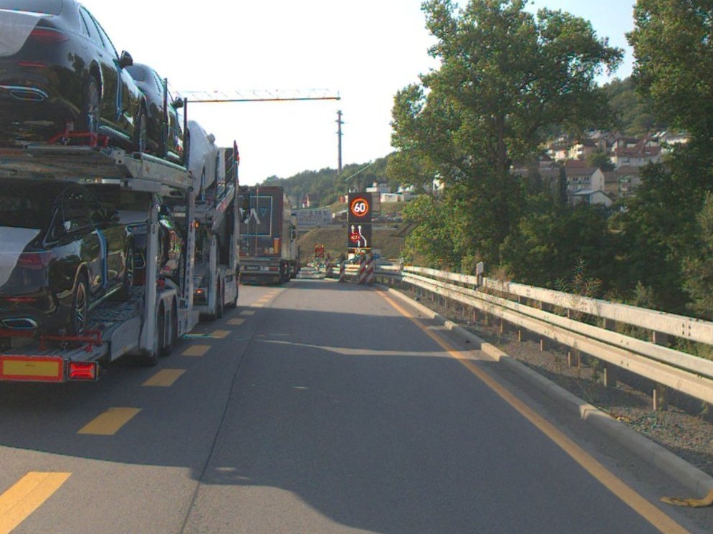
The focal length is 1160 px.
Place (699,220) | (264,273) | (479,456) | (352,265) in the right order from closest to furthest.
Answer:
(479,456), (264,273), (352,265), (699,220)

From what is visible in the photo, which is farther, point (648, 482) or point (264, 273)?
point (264, 273)

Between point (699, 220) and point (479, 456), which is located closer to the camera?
point (479, 456)

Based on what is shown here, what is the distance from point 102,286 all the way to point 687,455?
601 centimetres

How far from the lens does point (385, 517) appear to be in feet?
22.0

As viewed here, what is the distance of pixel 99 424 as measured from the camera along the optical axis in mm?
9521

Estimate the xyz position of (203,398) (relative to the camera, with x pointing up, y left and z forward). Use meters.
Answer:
(-1.23, 1.50, 11.25)

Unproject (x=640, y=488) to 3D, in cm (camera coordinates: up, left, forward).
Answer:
(-135, -181, 759)

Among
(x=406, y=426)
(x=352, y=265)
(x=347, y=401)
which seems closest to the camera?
(x=406, y=426)

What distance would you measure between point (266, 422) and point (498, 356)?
278 inches

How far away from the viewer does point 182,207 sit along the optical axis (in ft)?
69.1

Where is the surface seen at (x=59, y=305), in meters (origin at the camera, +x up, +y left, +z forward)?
(-0.31, 2.54, 9.75)

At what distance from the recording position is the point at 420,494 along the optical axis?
23.9ft

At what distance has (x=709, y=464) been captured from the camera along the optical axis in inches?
320

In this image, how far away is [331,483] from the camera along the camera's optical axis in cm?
749

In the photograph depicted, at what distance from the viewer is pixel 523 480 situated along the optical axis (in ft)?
25.4

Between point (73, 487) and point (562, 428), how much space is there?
467cm

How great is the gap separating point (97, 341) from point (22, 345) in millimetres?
1110

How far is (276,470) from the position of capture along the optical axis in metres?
7.86

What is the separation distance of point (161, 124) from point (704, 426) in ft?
23.4

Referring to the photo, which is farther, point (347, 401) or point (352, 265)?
point (352, 265)

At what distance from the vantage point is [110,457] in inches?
320

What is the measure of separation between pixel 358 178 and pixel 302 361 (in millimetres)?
52973
